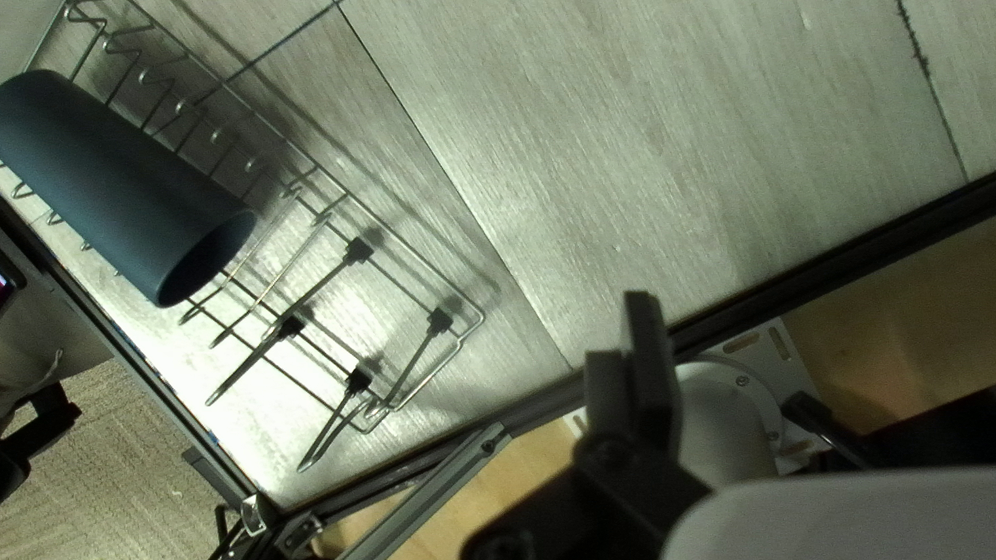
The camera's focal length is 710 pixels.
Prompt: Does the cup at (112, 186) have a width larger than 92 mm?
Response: no

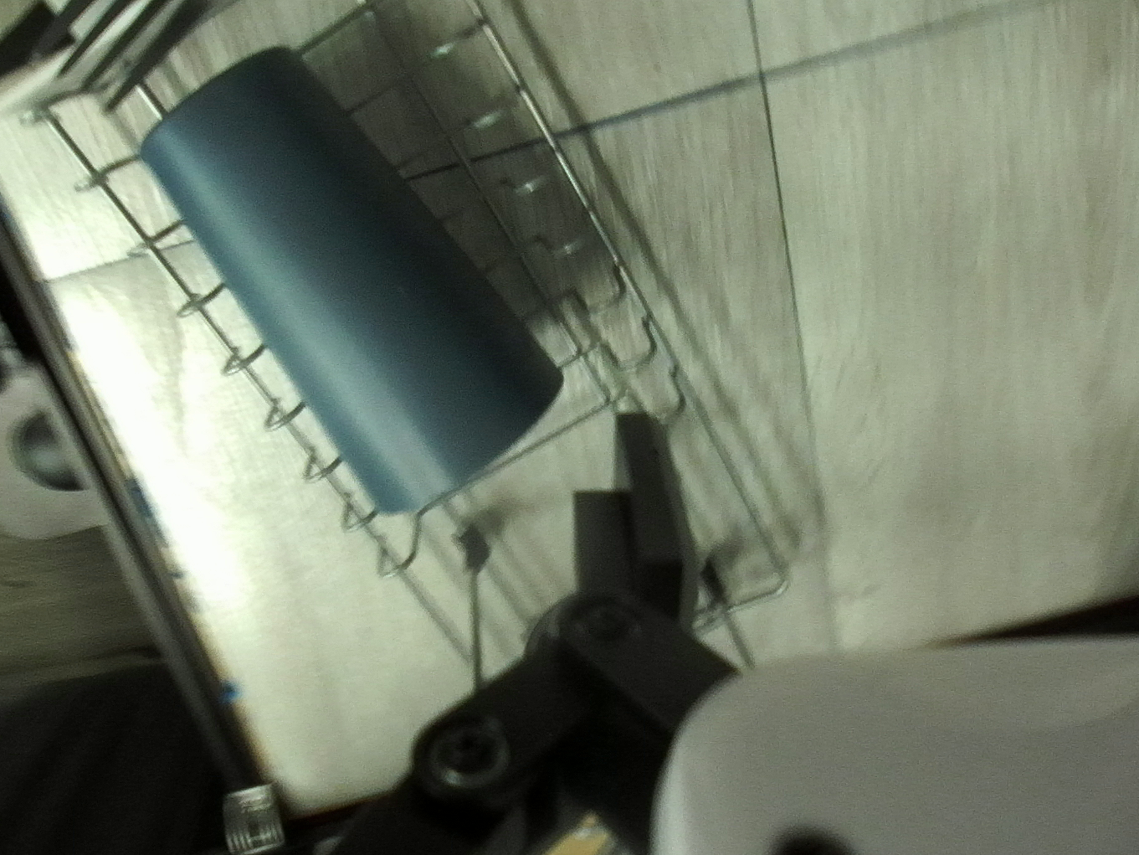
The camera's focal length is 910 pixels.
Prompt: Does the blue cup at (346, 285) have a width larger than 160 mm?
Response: no

